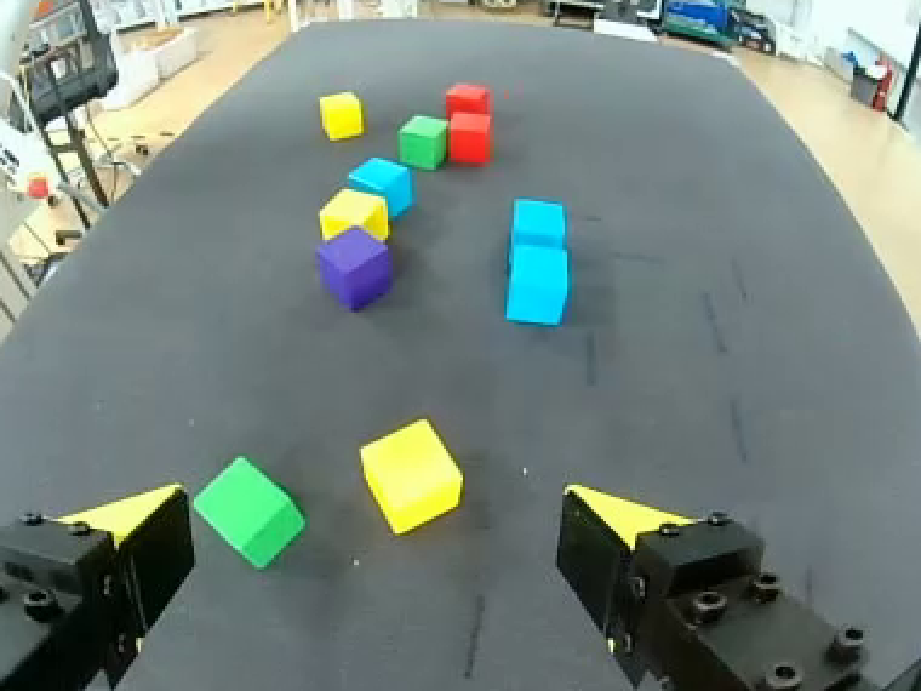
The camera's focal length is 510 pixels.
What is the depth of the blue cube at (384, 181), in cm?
34.9
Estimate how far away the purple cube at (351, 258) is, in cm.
28.6
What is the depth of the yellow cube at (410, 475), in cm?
19.3
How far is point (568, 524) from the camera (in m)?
0.097
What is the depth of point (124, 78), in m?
2.540
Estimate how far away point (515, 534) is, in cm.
19.7
